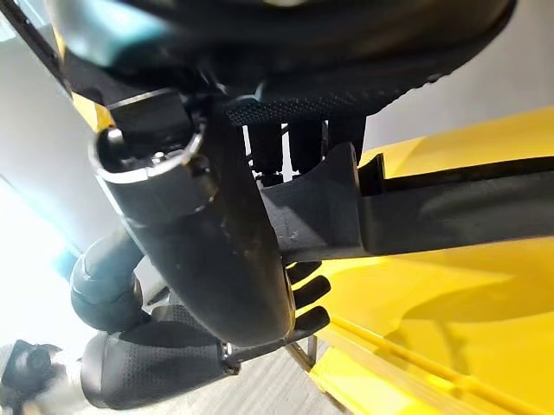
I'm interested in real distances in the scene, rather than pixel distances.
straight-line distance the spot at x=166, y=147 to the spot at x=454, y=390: 0.266 m
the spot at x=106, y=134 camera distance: 0.067 m
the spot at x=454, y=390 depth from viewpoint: 0.203 m
